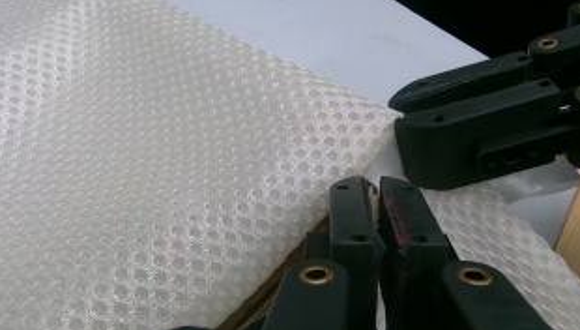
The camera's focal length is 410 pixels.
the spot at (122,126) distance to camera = 16.4 centimeters.
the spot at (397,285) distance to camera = 7.4 centimeters.
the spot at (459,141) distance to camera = 10.6 centimeters.
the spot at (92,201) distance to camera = 13.2 centimeters.
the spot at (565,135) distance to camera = 9.8 centimeters.
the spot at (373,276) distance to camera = 7.2 centimeters.
